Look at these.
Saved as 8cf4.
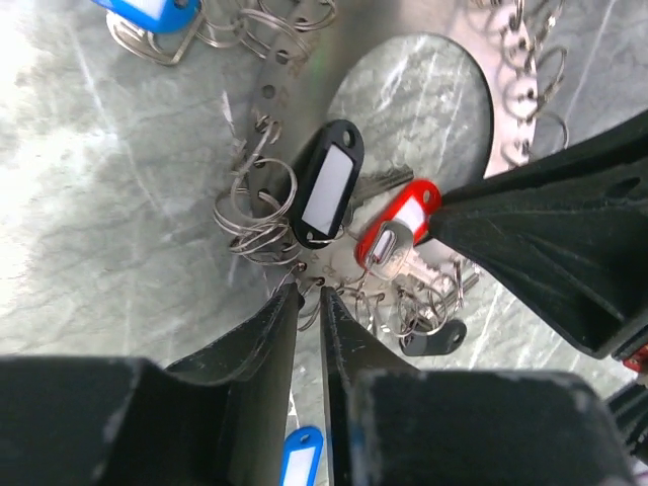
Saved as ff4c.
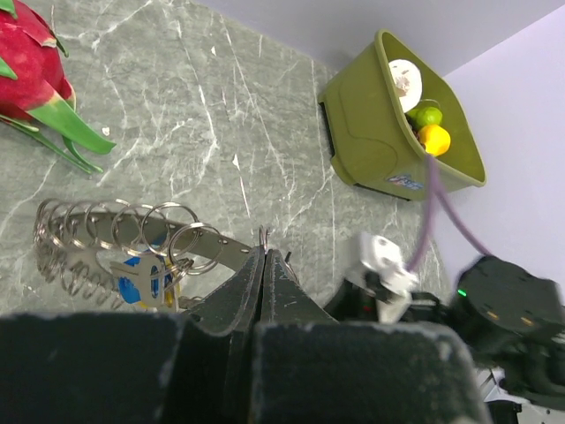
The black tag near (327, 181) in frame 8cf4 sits 0.141 meters from the camera.
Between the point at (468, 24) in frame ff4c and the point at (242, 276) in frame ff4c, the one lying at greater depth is the point at (468, 24) in frame ff4c.
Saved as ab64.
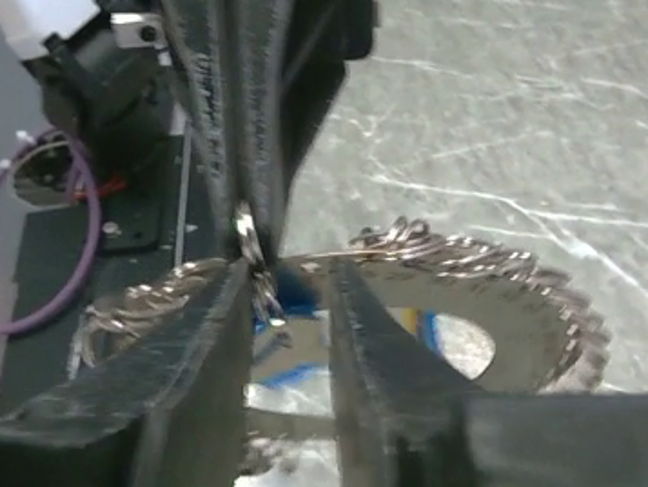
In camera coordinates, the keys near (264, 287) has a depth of 0.161 meters.
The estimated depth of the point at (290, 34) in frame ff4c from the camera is 0.685 meters.
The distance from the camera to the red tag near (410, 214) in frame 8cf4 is 0.171 meters.
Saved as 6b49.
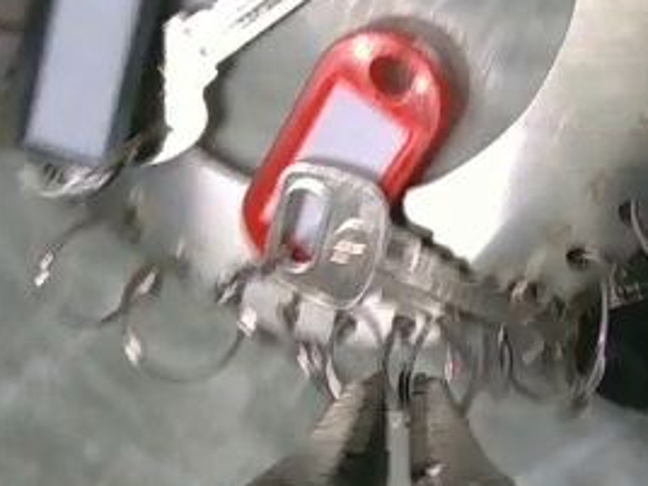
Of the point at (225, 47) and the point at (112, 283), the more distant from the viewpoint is the point at (112, 283).
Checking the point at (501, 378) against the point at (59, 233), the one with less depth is the point at (501, 378).
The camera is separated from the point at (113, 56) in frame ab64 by 0.486 meters.
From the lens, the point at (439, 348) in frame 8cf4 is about 0.219 meters away.
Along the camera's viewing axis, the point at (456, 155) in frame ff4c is 0.830 meters out.
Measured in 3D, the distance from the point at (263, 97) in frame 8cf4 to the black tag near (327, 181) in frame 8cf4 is 0.035 meters.
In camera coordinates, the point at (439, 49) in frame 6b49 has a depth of 0.148 meters.
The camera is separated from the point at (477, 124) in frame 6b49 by 0.150 meters.
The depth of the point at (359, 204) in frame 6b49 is 0.157 meters.
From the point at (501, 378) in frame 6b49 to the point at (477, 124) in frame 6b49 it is 0.046 meters.
